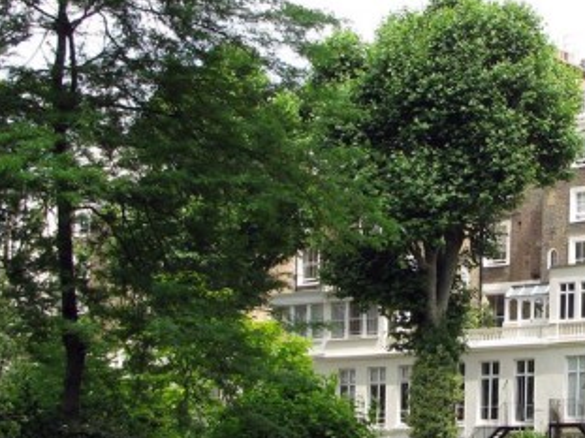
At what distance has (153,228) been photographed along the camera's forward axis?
741 inches

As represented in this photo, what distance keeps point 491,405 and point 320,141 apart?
121ft

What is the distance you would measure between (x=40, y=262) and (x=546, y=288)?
136ft

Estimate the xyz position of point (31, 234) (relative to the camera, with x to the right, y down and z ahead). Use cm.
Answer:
(-348, 21, 1871)

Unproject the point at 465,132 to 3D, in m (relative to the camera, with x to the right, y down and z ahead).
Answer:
(5.20, -2.61, 40.71)

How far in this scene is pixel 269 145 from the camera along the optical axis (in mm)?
18726

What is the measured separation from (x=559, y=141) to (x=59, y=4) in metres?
26.1

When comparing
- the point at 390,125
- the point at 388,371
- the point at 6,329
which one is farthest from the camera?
the point at 388,371

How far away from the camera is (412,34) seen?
138 ft

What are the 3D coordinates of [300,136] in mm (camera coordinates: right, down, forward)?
(121, -1235, 20499)

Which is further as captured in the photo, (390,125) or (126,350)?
(390,125)

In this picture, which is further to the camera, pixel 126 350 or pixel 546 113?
pixel 546 113

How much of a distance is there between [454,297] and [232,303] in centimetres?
2759

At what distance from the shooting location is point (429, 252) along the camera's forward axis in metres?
43.1

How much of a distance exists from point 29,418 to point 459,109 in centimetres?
2429

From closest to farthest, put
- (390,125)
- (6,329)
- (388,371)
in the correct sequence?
1. (6,329)
2. (390,125)
3. (388,371)

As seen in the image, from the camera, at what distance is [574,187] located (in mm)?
60916

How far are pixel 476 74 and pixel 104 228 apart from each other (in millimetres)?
22941

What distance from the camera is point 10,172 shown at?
53.3 feet

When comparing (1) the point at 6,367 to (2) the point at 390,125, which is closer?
(1) the point at 6,367

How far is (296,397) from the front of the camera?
2236cm

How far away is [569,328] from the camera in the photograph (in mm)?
53649

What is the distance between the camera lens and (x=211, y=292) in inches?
730
